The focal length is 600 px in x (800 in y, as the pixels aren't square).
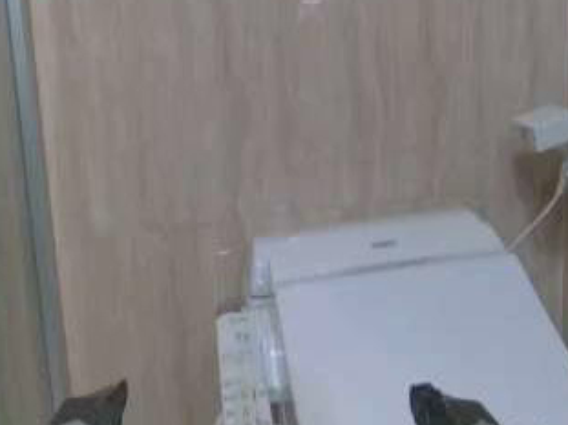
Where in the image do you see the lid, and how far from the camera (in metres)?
[442, 354], 0.809 metres

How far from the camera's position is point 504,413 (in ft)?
2.427

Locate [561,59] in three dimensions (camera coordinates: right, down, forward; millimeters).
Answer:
(563, -234, 1241)

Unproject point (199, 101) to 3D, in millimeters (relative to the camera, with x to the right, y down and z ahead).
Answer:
(-166, -162, 1146)

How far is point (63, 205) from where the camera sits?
44.96 inches

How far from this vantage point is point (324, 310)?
2.861 ft

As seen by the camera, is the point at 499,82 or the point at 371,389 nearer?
the point at 371,389

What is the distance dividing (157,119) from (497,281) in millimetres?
649

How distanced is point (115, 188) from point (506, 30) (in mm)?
816

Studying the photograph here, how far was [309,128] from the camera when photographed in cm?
117.8

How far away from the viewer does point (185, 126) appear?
114.8 centimetres

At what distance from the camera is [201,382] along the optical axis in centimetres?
121.1

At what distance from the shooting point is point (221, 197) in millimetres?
1173

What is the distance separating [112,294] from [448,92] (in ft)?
2.429

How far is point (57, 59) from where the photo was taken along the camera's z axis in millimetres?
1113

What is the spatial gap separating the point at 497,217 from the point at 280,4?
558 millimetres

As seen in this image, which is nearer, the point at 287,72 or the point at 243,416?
the point at 243,416

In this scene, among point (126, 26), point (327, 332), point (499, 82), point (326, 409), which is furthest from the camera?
point (499, 82)
